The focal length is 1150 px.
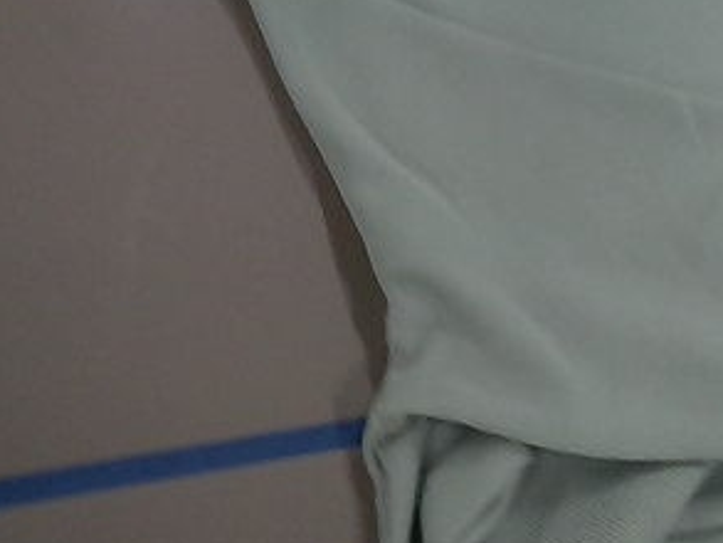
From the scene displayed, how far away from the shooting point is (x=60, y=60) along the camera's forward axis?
433mm

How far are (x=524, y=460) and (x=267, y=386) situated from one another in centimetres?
9.0

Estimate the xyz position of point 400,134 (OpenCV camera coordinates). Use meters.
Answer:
(0.015, -0.052, 0.439)

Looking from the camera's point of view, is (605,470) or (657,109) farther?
(657,109)

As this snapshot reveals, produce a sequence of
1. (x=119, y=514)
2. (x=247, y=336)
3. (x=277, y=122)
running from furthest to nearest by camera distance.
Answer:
1. (x=277, y=122)
2. (x=247, y=336)
3. (x=119, y=514)

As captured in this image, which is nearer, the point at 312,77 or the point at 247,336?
the point at 247,336

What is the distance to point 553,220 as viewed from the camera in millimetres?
433

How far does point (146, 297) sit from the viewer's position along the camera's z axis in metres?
0.400

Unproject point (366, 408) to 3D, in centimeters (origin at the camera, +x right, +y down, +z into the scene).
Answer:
(0.2, 4.7, 39.6)

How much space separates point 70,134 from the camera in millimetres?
421

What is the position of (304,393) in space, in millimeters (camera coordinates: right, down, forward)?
(-19, 42, 394)

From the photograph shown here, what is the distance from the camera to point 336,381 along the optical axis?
15.66 inches

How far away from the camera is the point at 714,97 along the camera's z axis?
0.470 metres

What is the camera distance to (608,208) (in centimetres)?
43.9

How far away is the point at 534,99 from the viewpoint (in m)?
0.455

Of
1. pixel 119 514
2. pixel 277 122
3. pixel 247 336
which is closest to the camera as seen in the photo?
pixel 119 514

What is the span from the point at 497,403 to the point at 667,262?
0.102 m

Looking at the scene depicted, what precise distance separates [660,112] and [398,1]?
114mm

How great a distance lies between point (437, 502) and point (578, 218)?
0.424ft

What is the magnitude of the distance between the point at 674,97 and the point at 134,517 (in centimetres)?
26.7

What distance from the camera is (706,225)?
17.37 inches

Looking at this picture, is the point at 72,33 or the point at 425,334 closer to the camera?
the point at 425,334

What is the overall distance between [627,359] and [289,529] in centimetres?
13.6
